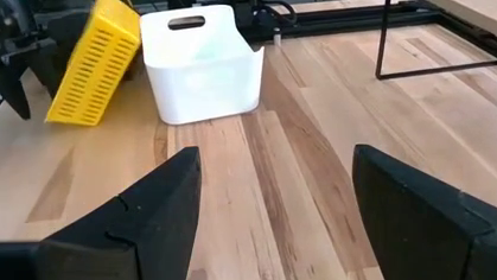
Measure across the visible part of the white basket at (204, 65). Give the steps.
Actual span ≈ 12.9 cm
Opposite edges: (148, 71), (263, 55)
Span in pixels = √((263 - 148)² + (71 - 55)²) = 116 px
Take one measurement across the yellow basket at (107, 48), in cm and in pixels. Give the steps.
Actual span ≈ 5.8 cm
Opposite edges: (72, 53), (122, 75)
Span in pixels = √((122 - 72)² + (75 - 53)²) = 55 px
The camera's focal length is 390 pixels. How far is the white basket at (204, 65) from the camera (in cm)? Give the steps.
Depth = focal length · actual span / span in pixels = 390 · 12.9 / 116 = 43.4 cm
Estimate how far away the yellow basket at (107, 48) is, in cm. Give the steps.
Depth = focal length · actual span / span in pixels = 390 · 5.8 / 55 = 41.1 cm
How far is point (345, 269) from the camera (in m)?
0.29
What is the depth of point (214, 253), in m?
0.31
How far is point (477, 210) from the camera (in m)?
0.07
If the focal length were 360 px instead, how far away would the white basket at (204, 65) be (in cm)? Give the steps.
Depth = focal length · actual span / span in pixels = 360 · 12.9 / 116 = 40.0 cm
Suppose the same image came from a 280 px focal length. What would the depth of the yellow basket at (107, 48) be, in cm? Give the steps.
Depth = focal length · actual span / span in pixels = 280 · 5.8 / 55 = 29.5 cm
